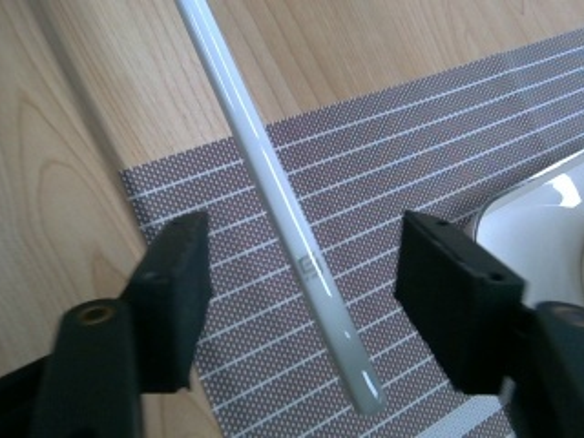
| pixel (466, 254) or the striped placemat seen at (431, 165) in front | pixel (466, 254) |
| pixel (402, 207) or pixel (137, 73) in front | pixel (137, 73) |
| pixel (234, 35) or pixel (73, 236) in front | pixel (73, 236) |
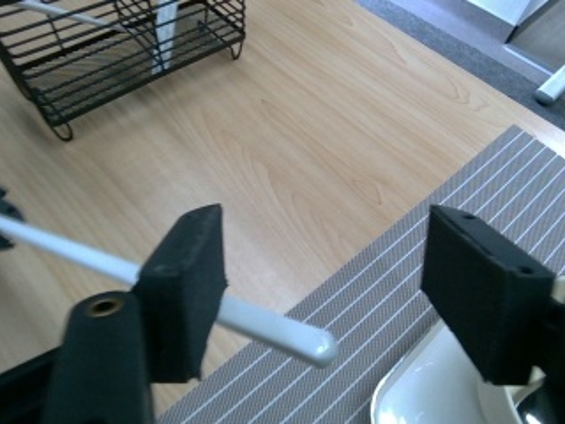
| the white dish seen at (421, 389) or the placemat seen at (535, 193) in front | the white dish |
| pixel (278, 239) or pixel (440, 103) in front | pixel (278, 239) |
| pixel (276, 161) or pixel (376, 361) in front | pixel (376, 361) |
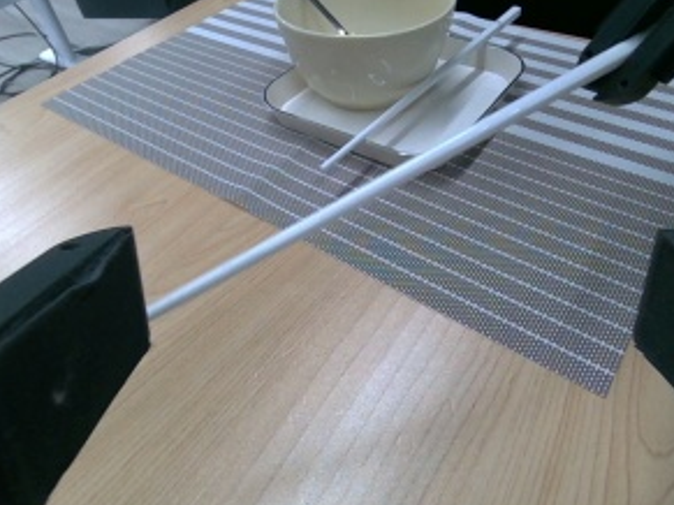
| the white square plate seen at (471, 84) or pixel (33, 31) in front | the white square plate seen at (471, 84) |
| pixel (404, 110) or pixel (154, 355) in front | pixel (154, 355) |
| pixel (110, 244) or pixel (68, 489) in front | pixel (110, 244) |
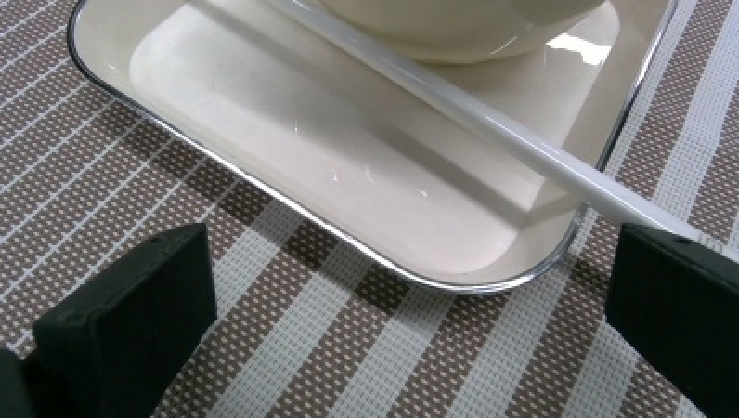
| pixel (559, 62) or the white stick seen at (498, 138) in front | the white stick seen at (498, 138) |
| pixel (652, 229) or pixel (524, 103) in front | pixel (652, 229) |
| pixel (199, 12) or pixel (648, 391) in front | pixel (648, 391) |
